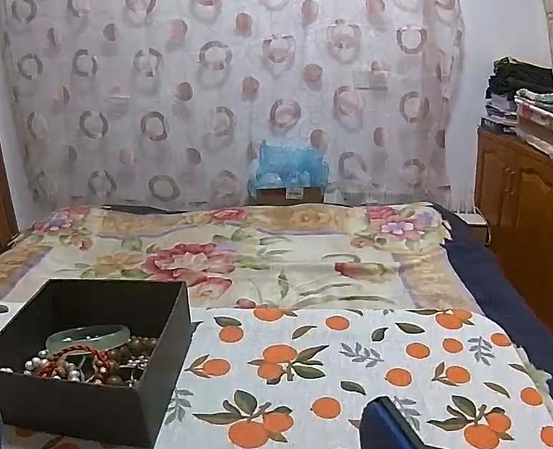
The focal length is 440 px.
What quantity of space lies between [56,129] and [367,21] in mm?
1658

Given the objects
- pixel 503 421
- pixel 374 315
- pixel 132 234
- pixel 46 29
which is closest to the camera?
pixel 503 421

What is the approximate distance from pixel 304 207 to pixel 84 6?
149.7 centimetres

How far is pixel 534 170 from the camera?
1.588 metres

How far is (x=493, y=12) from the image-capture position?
1866mm

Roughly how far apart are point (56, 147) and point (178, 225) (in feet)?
3.810

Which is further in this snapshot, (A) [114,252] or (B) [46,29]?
(B) [46,29]

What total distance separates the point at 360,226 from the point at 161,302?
110.3 cm

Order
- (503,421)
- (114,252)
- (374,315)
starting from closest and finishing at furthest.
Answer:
(503,421), (374,315), (114,252)

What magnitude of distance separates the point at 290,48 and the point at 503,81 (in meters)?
1.037

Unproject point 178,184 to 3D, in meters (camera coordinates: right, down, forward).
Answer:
(-0.489, -0.207, 2.197)

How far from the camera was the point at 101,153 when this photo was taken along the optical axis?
2.129 meters

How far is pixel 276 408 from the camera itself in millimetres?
289

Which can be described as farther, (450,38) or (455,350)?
(450,38)

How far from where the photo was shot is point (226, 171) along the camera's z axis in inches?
86.12

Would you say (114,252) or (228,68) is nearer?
(114,252)

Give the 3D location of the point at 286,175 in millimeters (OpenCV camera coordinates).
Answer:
(49, -231, 2097)

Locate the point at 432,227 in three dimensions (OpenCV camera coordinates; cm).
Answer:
(50.3, -0.2, 135.7)

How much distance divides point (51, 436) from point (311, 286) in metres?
0.823

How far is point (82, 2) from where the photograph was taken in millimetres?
1858

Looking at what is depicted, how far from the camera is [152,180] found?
7.176 feet

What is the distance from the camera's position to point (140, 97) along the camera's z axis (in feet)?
6.696

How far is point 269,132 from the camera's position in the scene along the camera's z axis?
7.000 ft
